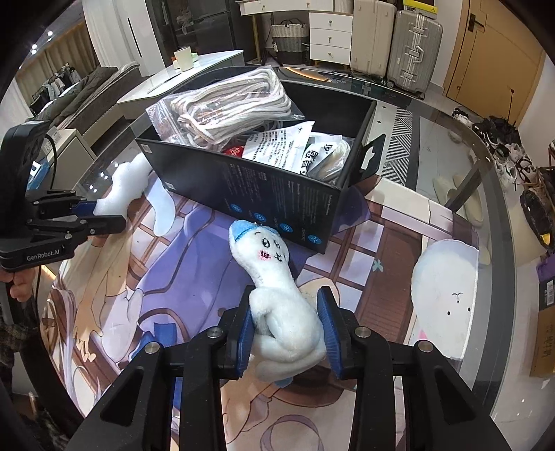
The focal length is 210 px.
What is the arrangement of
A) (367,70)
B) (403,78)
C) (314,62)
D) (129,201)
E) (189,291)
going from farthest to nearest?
1. (314,62)
2. (367,70)
3. (403,78)
4. (129,201)
5. (189,291)

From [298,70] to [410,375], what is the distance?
0.523 m

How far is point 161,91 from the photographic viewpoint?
0.607 metres

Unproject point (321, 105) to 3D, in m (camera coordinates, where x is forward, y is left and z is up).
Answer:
(0.166, -0.031, 0.124)

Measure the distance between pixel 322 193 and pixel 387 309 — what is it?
0.323 feet

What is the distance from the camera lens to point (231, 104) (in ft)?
0.464

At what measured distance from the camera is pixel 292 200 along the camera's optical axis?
0.385 feet

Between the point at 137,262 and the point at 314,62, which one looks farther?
the point at 314,62

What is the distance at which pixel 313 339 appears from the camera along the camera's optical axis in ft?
0.304

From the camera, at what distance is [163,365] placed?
60 mm

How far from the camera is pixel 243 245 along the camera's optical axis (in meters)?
0.115

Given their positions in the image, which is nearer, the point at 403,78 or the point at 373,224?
the point at 373,224

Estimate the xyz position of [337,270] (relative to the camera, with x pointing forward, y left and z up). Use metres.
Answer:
(0.153, -0.036, -0.022)

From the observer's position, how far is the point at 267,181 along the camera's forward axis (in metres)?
0.113

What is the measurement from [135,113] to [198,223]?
1117 millimetres

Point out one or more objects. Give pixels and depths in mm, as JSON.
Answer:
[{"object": "white plush toy", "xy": [274, 295], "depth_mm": 102}]

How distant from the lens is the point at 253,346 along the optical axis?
0.098 metres

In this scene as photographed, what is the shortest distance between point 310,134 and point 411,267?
141mm
